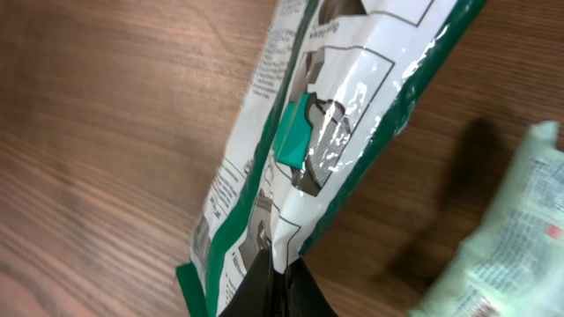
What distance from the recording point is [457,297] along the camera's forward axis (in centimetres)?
14.3

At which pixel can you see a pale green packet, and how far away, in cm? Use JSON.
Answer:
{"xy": [520, 238], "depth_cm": 13.8}

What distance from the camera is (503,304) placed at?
0.136 meters

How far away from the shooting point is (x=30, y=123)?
0.856 ft

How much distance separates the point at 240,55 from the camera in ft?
0.691

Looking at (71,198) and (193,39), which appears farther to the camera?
(71,198)

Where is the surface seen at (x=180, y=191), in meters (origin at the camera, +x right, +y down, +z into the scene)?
(-0.076, 0.026, 0.219)

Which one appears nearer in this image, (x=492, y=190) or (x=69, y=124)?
(x=492, y=190)

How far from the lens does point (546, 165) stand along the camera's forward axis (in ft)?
0.460

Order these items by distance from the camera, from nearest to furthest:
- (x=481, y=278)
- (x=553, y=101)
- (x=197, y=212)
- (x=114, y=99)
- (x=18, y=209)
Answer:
(x=481, y=278), (x=553, y=101), (x=197, y=212), (x=114, y=99), (x=18, y=209)

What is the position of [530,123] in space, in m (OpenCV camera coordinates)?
(0.145, -0.020, 0.163)

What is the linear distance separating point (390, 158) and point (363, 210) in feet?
0.123

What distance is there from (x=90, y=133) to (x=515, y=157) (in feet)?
1.013

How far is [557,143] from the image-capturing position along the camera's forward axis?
6.28 inches

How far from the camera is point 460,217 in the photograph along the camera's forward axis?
17.0 cm

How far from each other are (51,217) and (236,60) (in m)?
0.215

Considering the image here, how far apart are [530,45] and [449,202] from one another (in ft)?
0.334

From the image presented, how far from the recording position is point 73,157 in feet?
0.810

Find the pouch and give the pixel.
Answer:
(335, 132)
